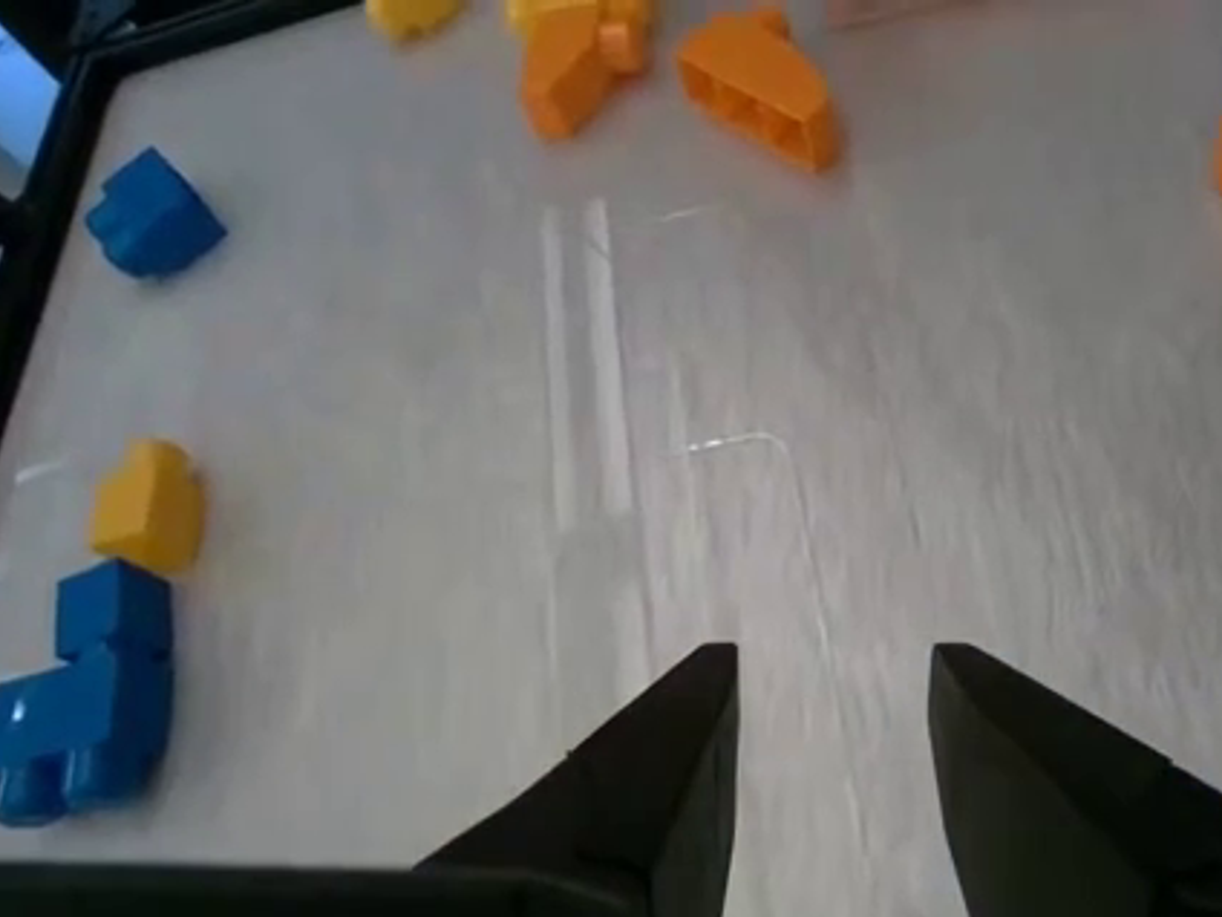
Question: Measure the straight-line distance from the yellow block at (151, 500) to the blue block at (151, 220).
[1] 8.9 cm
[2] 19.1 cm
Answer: [2]

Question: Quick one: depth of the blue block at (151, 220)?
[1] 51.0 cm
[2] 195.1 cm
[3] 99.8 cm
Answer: [1]

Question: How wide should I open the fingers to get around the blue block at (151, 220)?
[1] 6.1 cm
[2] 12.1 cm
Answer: [1]

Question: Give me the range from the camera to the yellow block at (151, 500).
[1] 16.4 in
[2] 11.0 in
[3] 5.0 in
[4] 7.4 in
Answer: [1]

